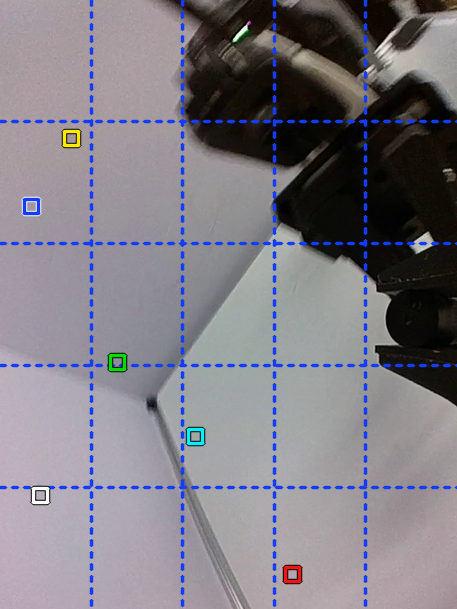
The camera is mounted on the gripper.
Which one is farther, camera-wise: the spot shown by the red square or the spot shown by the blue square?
The spot shown by the blue square
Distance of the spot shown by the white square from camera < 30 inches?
Yes
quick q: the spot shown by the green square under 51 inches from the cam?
Yes
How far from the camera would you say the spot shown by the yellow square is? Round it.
Approximately 20 inches
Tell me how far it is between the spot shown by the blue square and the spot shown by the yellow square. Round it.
Approximately 6 inches
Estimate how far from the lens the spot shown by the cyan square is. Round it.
Approximately 25 inches
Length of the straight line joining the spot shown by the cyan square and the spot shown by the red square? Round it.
Approximately 13 inches
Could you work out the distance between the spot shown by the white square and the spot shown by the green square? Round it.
Approximately 15 inches
